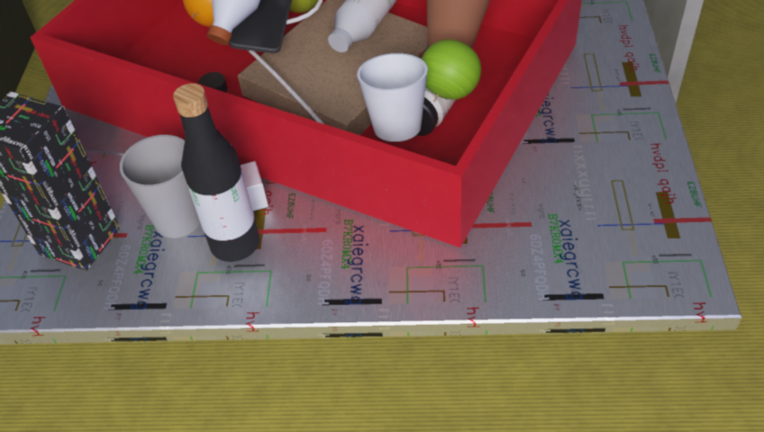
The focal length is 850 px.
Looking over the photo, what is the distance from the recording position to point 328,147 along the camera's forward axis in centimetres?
95.3

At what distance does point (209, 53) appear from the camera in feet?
4.030

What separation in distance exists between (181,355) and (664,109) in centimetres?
117.6

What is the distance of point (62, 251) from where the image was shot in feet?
3.190

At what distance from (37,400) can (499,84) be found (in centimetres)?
123.3

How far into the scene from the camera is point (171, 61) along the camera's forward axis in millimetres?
1222

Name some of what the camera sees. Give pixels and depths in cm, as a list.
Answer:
- cup (395, 104): 97.1 cm
- box (52, 183): 89.1 cm

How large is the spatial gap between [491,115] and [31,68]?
6.531ft

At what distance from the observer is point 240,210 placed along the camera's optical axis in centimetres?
93.0

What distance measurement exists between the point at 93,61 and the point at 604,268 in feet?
2.184

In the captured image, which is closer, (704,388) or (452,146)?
(452,146)

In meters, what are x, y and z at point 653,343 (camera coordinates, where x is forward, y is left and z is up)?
(1.787, -0.572, -0.269)

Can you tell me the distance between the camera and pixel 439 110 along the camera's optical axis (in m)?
1.057

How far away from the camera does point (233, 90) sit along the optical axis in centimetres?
117.2

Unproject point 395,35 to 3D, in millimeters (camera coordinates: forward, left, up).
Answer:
(1170, -19, 249)

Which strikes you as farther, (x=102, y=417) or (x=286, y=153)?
(x=102, y=417)

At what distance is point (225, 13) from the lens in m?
1.101

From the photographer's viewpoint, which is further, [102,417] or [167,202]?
[102,417]
